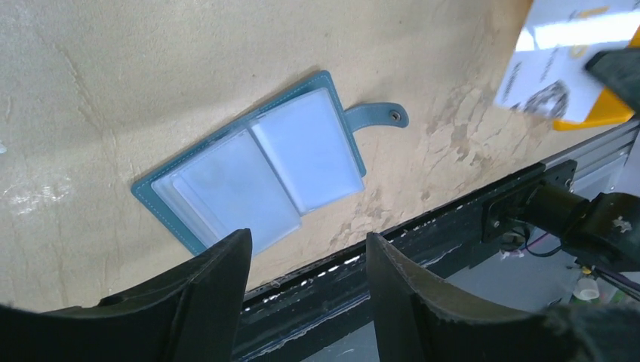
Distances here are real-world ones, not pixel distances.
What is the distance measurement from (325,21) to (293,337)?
303 mm

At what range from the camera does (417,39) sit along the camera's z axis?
274 mm

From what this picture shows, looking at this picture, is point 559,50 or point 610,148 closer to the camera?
point 559,50

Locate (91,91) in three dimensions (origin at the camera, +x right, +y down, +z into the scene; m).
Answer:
(-0.132, -0.052, 0.181)

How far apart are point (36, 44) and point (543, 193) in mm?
533

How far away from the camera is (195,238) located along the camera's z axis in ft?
0.791

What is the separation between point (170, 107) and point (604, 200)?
1.544ft

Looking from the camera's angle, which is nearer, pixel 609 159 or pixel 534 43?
pixel 534 43

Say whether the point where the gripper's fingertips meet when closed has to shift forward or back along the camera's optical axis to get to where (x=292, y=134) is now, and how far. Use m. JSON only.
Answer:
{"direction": "forward", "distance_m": 0.091}

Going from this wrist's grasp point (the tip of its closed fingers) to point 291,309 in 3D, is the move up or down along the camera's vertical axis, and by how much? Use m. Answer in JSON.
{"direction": "down", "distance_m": 0.104}

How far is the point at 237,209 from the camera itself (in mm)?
240

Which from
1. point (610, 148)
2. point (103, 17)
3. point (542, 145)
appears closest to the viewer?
point (103, 17)

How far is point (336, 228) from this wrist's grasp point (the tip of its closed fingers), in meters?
0.173

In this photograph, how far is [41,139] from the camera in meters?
0.178

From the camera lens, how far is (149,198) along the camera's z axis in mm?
214

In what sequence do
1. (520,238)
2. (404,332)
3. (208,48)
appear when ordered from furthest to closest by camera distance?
(520,238) > (208,48) > (404,332)

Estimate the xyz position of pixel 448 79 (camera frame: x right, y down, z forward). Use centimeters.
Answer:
(11.9, -10.0, 31.0)

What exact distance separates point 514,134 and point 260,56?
33.8 cm

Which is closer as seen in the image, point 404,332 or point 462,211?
point 404,332

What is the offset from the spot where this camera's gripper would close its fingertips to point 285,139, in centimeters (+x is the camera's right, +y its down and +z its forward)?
(-2.1, -5.7, 9.1)

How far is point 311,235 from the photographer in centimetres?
30.8

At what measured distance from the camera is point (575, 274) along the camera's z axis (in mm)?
733

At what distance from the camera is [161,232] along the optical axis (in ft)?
0.769

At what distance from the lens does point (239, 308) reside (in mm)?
126

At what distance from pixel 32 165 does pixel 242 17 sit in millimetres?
149

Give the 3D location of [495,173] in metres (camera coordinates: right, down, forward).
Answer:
(0.222, -0.013, 0.420)

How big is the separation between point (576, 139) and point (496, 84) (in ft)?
0.833
